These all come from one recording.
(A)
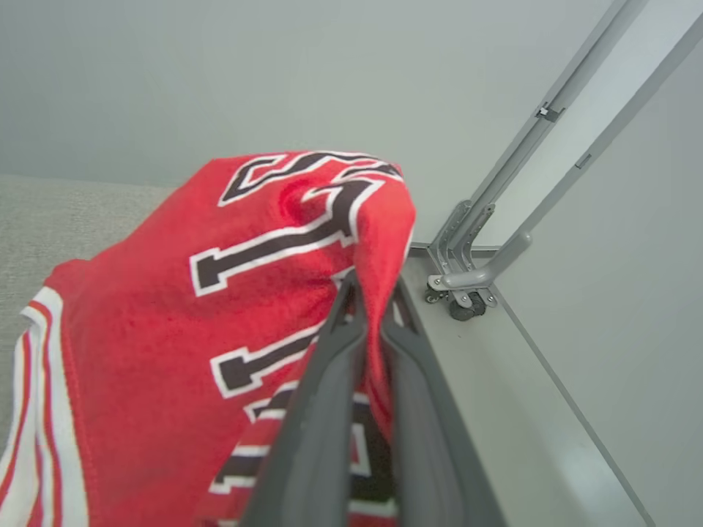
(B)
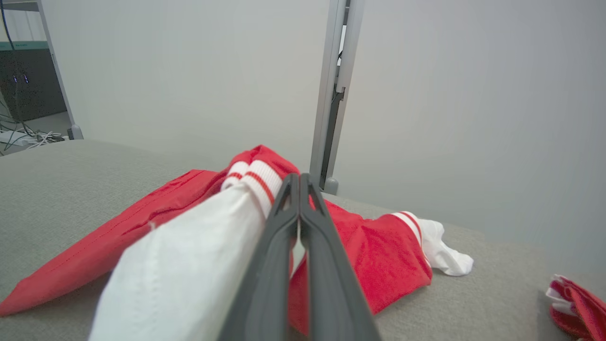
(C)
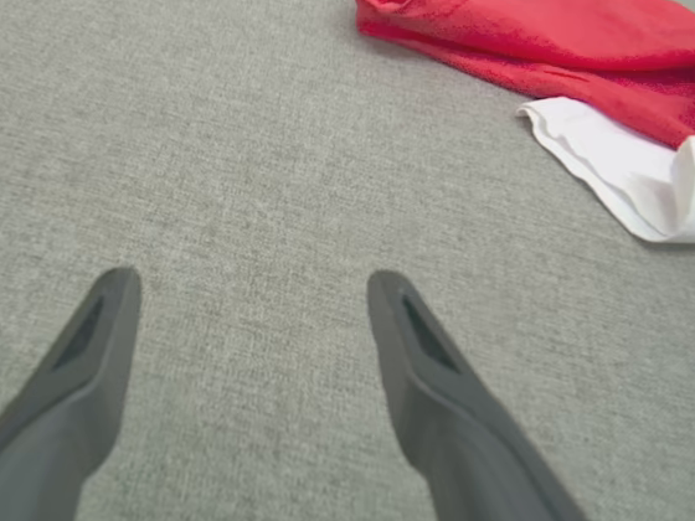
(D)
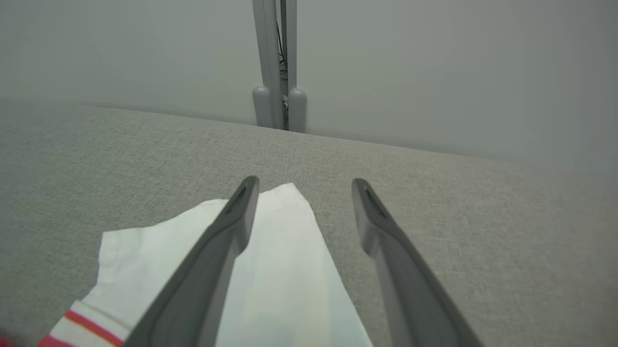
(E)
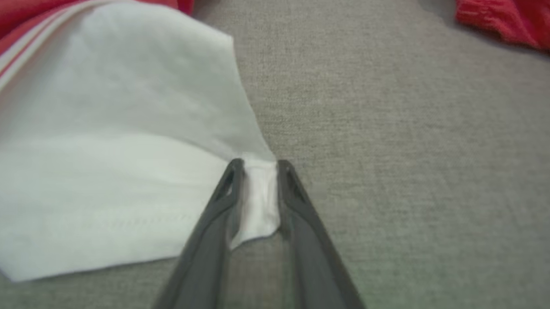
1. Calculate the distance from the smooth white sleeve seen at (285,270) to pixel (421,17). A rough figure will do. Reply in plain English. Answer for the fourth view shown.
Looks like 417 mm.
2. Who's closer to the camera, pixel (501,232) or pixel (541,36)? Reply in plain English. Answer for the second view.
Going with pixel (541,36).
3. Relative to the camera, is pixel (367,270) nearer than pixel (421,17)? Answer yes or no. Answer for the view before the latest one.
yes
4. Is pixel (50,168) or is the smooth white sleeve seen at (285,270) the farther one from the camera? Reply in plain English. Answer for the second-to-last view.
Pixel (50,168), it's more distant.
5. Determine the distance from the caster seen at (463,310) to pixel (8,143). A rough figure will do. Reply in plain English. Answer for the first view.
About 885 mm, straight-line.
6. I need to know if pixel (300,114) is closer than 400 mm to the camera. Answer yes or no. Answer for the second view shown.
no
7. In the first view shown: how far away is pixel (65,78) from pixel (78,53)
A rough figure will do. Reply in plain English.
Close to 43 mm.
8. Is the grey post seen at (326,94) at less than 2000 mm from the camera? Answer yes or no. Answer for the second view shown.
yes
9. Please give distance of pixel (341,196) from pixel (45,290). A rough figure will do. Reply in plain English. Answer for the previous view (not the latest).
The distance is about 207 mm.
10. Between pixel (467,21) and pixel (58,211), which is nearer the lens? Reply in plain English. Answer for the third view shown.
Pixel (58,211) is in front.
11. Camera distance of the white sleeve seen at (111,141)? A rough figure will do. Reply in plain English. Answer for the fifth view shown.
I'd estimate 86 mm.
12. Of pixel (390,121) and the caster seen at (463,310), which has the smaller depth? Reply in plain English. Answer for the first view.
The nearer one is pixel (390,121).
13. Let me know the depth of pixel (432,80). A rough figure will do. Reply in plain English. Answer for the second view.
Pixel (432,80) sits about 535 mm away.
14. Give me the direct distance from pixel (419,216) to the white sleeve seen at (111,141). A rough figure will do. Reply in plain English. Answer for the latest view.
~116 mm
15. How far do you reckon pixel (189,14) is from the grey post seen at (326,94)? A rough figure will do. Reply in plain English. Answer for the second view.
Looks like 434 mm.
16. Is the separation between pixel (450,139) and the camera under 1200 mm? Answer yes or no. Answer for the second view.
yes
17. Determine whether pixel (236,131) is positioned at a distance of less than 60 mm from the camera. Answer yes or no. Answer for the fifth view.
no
